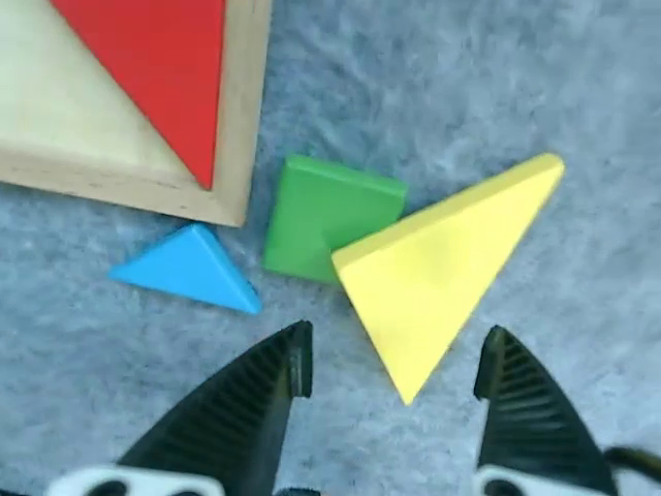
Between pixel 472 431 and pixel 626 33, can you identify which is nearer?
pixel 626 33

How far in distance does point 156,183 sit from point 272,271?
0.142 feet

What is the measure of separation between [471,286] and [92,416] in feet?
0.489

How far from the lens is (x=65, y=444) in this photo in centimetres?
18.6

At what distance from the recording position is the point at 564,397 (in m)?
0.092

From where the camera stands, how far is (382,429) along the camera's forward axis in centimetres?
17.8

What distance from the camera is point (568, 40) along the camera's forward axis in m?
0.118

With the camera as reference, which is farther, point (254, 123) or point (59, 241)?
point (59, 241)

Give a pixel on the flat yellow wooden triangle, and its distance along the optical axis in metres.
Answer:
(444,258), 0.131 metres

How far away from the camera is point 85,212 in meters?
0.141

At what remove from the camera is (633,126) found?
4.97 inches

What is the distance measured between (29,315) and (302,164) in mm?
111

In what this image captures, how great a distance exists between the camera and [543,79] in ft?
0.399

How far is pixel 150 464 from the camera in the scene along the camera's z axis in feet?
0.249

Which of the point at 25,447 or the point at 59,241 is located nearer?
the point at 59,241

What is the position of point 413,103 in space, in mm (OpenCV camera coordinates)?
(19, -39, 125)

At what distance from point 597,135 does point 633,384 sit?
94mm

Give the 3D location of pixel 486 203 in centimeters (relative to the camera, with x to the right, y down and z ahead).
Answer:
(3.9, -1.2, 12.5)
